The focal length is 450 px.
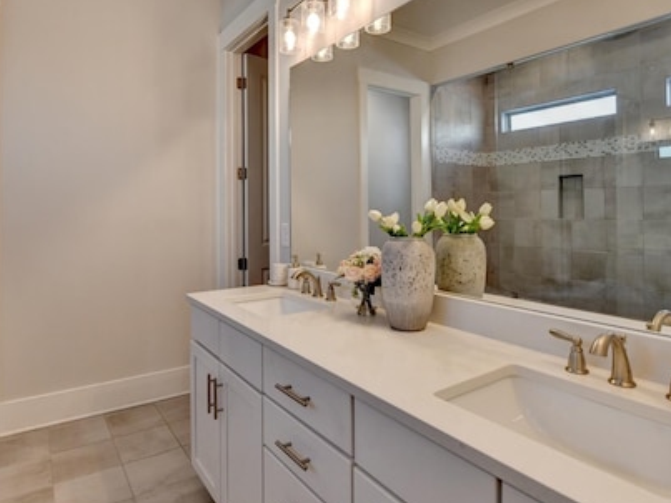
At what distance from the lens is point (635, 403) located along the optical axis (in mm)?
841

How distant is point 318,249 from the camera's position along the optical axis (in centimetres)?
206

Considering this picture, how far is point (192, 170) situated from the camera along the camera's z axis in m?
2.94

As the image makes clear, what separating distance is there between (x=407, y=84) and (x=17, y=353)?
249 cm

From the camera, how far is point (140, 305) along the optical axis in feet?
9.35

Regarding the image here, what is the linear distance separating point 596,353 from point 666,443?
0.60ft

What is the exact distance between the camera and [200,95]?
291 cm

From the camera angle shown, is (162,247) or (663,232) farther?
(162,247)

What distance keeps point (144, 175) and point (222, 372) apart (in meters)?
1.67

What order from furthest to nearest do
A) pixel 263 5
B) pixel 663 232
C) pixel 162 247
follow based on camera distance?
1. pixel 162 247
2. pixel 263 5
3. pixel 663 232

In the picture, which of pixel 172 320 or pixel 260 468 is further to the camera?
pixel 172 320

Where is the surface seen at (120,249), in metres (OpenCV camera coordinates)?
(-1.31, -0.03, 2.75)

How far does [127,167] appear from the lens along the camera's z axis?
2.72 metres

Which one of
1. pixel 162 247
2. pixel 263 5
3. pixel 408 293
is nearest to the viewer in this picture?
pixel 408 293

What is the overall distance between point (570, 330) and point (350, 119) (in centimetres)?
114

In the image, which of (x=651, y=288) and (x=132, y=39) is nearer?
(x=651, y=288)

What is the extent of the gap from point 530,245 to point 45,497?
2.15 metres

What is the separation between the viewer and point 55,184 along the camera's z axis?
253cm

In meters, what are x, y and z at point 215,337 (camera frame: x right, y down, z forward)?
(-0.44, 0.31, 1.68)

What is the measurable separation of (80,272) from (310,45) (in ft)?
6.08

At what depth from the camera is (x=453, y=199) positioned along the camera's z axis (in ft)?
4.60

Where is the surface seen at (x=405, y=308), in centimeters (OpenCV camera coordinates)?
(21, 16, 134)

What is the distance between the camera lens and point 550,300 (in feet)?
3.86
